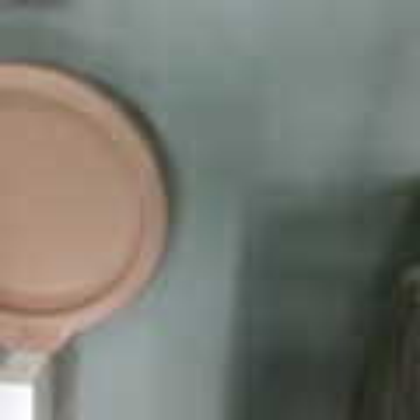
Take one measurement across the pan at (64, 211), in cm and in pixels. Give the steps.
Real size: about 12.0 cm
Opposite edges: (83, 327), (84, 85)
Apparent size = sqrt((84 - 83)^2 + (327 - 85)^2) = 242 px
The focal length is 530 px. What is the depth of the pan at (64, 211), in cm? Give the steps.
Distance = focal length * real size / apparent size = 530 * 12.0 / 242 = 26.3 cm
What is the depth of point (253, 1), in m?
0.24
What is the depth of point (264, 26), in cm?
24.1
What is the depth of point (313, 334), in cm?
29.5
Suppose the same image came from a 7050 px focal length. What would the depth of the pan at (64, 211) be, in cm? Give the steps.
Distance = focal length * real size / apparent size = 7050 * 12.0 / 242 = 349.6 cm
